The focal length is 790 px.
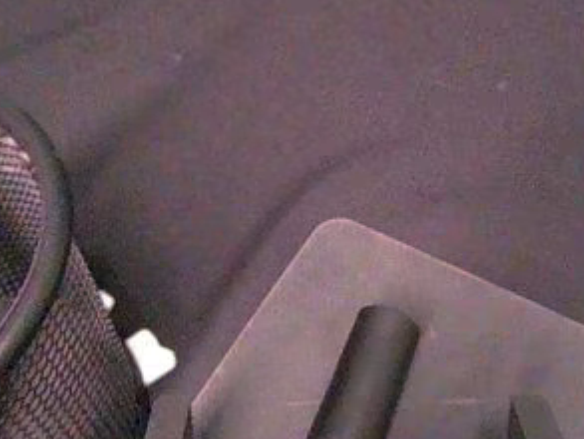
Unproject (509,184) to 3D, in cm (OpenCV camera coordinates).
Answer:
(7.5, -1.2, 26.7)

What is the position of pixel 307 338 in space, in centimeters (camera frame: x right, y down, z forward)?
(0.5, 3.5, 23.5)

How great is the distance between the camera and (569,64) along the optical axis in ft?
0.99

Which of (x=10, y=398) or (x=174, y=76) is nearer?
(x=10, y=398)

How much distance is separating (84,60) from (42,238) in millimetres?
187

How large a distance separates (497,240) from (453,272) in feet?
0.07

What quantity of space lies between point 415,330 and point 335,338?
26 mm

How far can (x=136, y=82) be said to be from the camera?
0.30 m

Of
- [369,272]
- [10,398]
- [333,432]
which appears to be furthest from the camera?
[369,272]

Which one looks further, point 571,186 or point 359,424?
point 571,186

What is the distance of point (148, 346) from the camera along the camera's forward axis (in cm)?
23.4

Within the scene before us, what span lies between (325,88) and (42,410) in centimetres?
17.6

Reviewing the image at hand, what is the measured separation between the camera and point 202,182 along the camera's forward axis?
272mm

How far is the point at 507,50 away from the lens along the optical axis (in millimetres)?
307

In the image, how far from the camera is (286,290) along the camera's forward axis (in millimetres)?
244

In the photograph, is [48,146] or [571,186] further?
[571,186]

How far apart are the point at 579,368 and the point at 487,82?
119 mm

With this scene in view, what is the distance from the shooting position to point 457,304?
0.24 metres

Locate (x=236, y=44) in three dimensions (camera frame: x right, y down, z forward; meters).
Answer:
(-0.022, -0.070, 0.313)

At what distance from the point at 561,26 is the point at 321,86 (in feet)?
0.34

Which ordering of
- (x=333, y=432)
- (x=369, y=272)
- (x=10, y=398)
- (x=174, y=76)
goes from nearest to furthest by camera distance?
(x=10, y=398)
(x=333, y=432)
(x=369, y=272)
(x=174, y=76)

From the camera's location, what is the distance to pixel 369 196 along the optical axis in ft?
0.87

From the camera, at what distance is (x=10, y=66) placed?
30.8 centimetres
